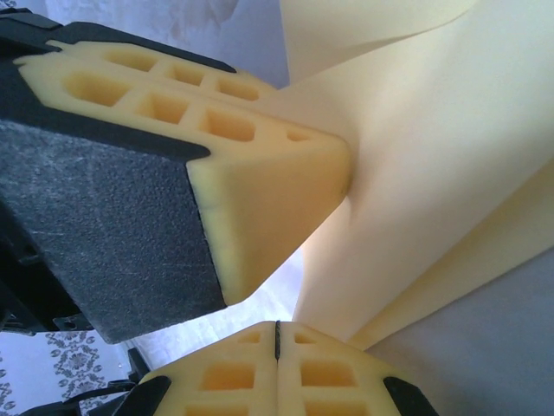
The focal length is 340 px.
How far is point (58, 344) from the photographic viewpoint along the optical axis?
1.930 feet

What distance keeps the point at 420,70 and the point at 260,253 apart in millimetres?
47

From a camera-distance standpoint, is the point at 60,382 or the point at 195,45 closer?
the point at 195,45

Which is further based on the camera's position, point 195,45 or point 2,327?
point 195,45

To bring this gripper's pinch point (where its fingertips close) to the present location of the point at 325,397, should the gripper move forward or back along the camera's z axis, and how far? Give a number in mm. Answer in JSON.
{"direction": "back", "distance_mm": 35}

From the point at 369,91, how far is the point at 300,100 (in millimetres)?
18

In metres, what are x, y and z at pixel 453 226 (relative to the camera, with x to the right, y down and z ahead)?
(0.034, 0.003, 0.065)

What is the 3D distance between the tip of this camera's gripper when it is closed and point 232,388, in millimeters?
24

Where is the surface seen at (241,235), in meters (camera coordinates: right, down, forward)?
(-0.007, 0.004, 0.063)

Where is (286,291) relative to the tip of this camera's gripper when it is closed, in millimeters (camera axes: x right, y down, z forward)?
(2, -8, 25)

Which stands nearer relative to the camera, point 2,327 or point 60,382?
point 2,327

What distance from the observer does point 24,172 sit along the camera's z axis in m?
0.051

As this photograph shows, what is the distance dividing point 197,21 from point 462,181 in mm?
116

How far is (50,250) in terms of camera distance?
0.200ft

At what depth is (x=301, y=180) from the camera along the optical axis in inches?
2.69

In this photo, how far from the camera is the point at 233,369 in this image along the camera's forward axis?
0.234 feet

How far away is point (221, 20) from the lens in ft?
0.382

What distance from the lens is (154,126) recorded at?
0.186 ft

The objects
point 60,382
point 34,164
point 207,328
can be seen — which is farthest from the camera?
point 60,382

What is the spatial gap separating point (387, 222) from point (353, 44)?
0.131 feet

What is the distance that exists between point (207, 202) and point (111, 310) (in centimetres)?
3.7

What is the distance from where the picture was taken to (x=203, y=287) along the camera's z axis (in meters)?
0.070

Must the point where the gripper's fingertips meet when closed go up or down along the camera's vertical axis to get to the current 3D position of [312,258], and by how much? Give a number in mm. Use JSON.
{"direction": "up", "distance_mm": 21}

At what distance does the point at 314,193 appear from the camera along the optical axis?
0.074 metres

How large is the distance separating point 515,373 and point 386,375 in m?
0.023

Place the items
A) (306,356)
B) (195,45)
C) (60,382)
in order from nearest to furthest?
(306,356) → (195,45) → (60,382)

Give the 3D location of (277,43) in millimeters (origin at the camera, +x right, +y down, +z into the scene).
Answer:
(0, -47, 95)
